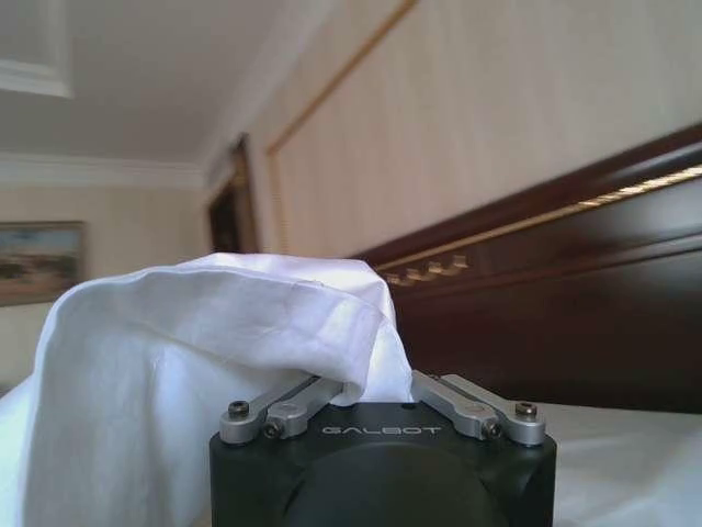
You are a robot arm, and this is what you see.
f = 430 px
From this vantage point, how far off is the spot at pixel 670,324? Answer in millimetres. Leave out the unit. 876
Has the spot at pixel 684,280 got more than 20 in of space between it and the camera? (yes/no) Yes.
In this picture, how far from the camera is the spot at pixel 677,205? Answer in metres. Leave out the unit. 0.866
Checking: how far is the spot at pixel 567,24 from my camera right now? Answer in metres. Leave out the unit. 1.092
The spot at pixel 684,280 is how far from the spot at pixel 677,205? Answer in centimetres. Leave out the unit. 15.2
